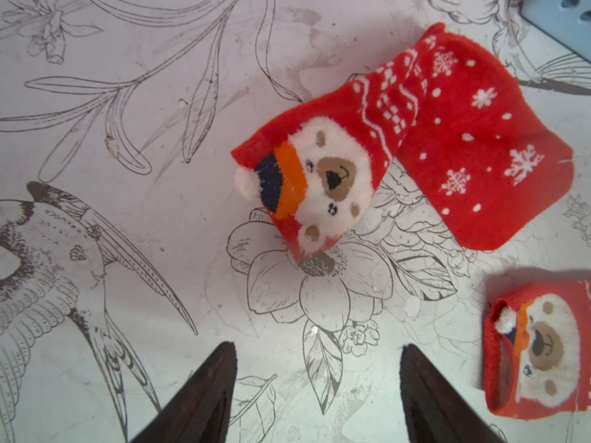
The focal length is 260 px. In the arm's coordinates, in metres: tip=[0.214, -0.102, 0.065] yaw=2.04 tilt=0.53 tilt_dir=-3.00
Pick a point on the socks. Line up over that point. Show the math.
Socks: at (480, 150)
Where the gripper would land: (300, 306)
Offset right in the image ≈ 0.104 m
Offset up in the image ≈ 0.084 m
Image right, in the arm's axes = (cos(yaw), sin(yaw)) = (cos(2.04), sin(2.04)) = (-0.452, 0.892)
Image up, in the arm's axes = (-sin(yaw), cos(yaw)) = (-0.892, -0.452)
Move = offset right × image right + offset up × image up = 0.104 × (-0.452, 0.892) + 0.084 × (-0.892, -0.452) = (-0.122, 0.055) m
New position = tip + move = (0.214, -0.102) + (-0.122, 0.055) = (0.092, -0.047) m
Length of the move = √((-0.122)² + 0.055²) = 0.134 m
Lined up before the move (within 0.02 m)? 0.134 ≥ 0.02, so no
